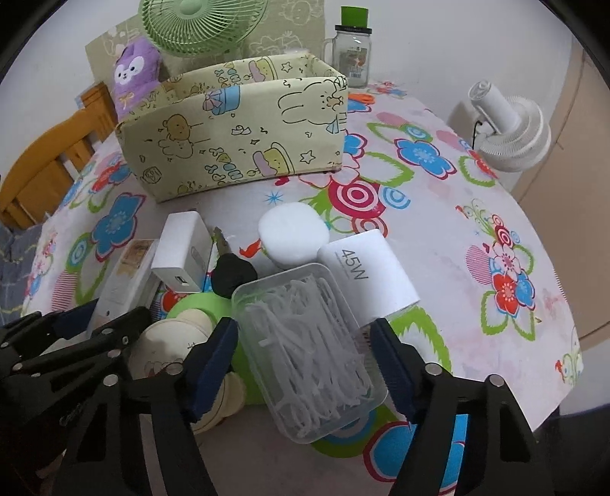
distance from the storage box at (236, 141) to the black key at (233, 271) is roughly 10.6 cm
Depth-wise, of the floral tablecloth at (458, 237) and the black key at (233, 271), the nearer is the black key.
The segment joining the floral tablecloth at (458, 237) and the round white case at (292, 233) has a length of 14.7 cm.
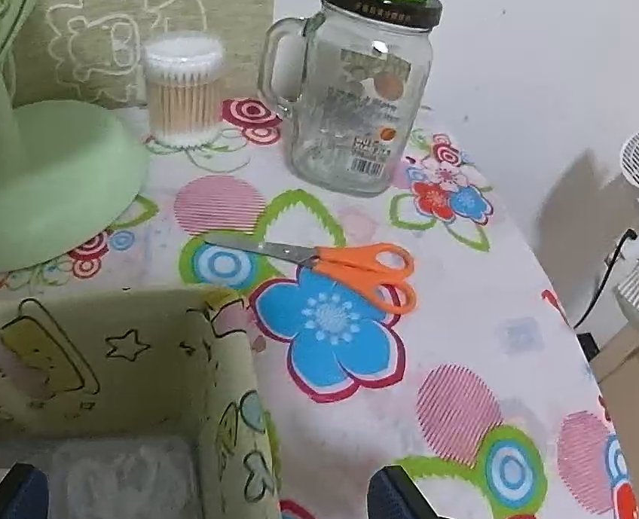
distance from the point at (313, 388) to the cotton swab jar at (184, 88) is roughly 20.9 cm
Depth-wise, of the point at (411, 216) and the point at (527, 44), the nearer is the point at (411, 216).
The segment joining the point at (35, 366) and the point at (474, 456) has a length of 20.3 cm.
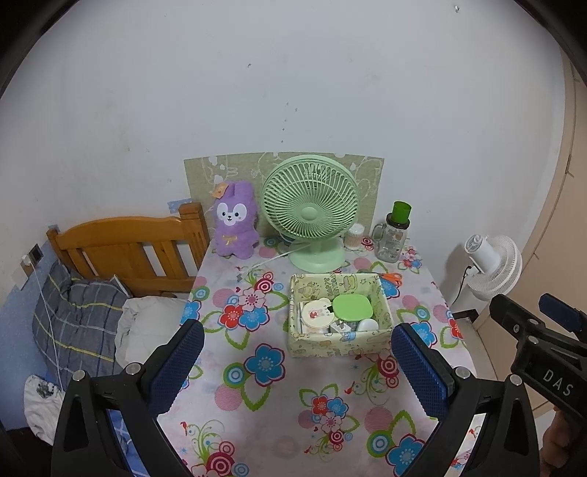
distance from the green lid at (352, 307) to the point at (229, 188) is roughly 45.7 cm
Depth-wise, of the round white case at (316, 315) and the purple plush at (234, 220), the nearer is the round white case.
The segment joining the white dome at (367, 325) and the box at (339, 342) has a length of 8.8 cm.
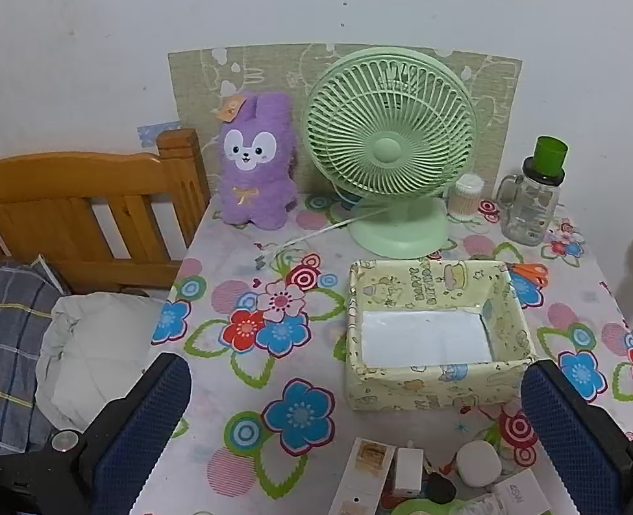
distance from the green desk fan at (390, 151) to the point at (379, 431) is roughly 32.0 cm
Depth-wise, of the green desk fan at (390, 151) and the point at (350, 380), the nearer is the point at (350, 380).
The segment joining the point at (350, 380) and the point at (165, 428) has a length of 30.6 cm.
